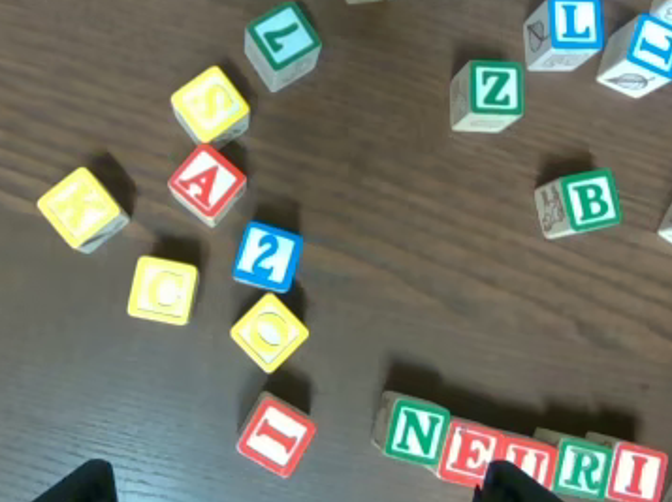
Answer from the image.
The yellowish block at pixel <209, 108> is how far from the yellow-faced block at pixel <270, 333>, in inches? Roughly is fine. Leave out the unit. 5
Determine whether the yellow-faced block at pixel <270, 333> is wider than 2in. no
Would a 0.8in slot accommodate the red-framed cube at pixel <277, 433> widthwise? no
